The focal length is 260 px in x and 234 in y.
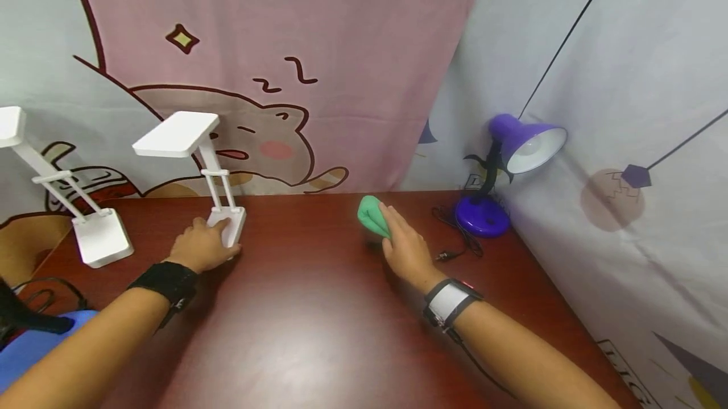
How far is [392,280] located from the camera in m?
0.53

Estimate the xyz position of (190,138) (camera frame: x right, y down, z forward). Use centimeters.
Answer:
(-24.9, -10.6, 37.4)

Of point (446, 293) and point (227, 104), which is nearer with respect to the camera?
point (446, 293)

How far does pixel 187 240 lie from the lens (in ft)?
1.50

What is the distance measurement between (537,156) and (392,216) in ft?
1.00

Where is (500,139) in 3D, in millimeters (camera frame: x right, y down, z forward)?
(268, -146, 521)

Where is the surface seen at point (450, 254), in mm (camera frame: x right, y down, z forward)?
(193, 123, 598)

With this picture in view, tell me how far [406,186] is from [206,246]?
497 millimetres

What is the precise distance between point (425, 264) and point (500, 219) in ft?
1.20

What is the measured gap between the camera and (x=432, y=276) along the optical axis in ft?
1.33

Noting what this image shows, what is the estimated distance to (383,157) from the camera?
628 millimetres

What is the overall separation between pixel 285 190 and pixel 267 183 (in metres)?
0.05

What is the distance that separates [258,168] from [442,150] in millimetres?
442

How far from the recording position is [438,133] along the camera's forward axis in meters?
0.60

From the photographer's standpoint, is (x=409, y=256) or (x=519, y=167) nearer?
(x=409, y=256)

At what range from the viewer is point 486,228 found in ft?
2.14

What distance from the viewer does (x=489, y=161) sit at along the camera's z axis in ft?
2.03

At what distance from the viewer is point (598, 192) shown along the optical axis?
16.57 inches

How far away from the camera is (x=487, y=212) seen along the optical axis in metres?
0.69

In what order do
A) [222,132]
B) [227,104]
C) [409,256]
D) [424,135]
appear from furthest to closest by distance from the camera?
1. [424,135]
2. [222,132]
3. [227,104]
4. [409,256]

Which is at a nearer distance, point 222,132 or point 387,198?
point 222,132

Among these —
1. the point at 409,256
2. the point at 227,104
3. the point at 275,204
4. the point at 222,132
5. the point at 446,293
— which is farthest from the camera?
the point at 275,204

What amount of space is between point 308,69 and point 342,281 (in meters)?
0.42
